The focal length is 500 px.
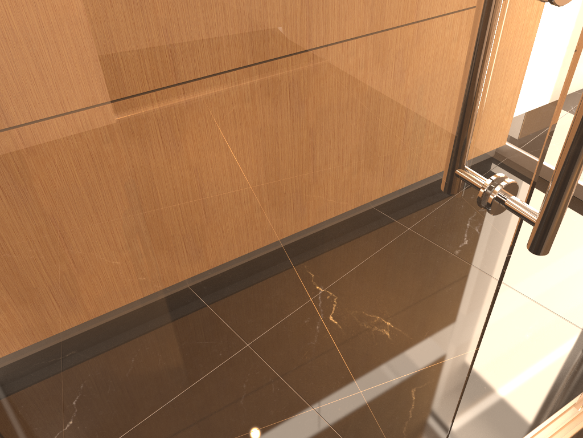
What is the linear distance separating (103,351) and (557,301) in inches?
83.2

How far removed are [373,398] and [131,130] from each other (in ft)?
1.87

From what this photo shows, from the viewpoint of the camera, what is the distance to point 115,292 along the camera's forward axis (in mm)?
374

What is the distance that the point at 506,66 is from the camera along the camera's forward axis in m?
0.48

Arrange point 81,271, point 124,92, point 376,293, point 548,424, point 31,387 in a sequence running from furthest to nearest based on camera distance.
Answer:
point 548,424
point 376,293
point 31,387
point 81,271
point 124,92

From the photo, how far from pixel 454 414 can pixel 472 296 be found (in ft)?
1.24

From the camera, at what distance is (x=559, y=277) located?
219 cm

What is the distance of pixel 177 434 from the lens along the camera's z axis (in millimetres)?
518

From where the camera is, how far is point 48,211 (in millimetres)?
312

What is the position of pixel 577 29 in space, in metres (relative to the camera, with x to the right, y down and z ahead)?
(0.29, -0.19, 0.50)

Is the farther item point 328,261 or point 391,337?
point 391,337

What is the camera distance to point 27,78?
26cm

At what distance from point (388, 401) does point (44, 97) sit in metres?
0.66

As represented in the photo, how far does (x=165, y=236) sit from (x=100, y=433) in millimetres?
213

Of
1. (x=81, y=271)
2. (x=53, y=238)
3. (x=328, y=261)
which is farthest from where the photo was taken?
(x=328, y=261)

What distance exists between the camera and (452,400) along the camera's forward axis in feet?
3.05

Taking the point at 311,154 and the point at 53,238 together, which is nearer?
the point at 53,238

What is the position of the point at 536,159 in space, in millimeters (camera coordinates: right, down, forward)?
(292, -70, 603)

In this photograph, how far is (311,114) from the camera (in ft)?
1.25

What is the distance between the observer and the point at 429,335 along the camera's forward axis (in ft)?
2.35

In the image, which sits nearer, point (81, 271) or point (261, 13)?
point (261, 13)

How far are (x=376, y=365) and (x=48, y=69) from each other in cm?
55

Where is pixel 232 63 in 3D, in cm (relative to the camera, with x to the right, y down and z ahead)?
(-4, -10, 32)
